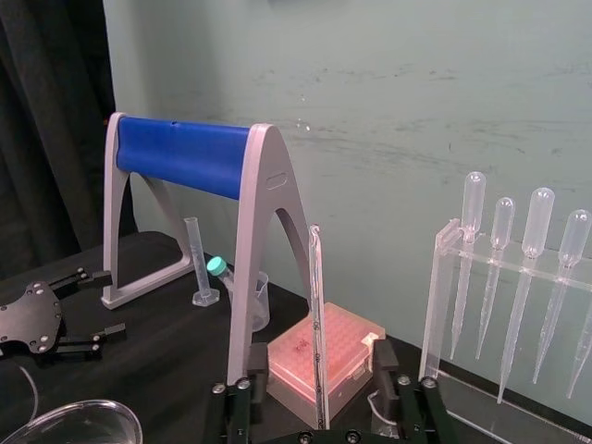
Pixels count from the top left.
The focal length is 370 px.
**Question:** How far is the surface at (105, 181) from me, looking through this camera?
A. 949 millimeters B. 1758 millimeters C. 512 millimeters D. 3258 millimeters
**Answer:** C.

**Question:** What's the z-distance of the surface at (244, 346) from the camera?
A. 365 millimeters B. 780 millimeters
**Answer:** A.

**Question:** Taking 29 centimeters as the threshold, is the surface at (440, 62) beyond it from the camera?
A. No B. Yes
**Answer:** B.

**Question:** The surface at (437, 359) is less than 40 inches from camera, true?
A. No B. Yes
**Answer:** B.

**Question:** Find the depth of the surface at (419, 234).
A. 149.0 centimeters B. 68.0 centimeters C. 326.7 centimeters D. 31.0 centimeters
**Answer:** B.

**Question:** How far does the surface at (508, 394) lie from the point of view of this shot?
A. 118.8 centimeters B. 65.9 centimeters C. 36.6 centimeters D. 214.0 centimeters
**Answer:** C.

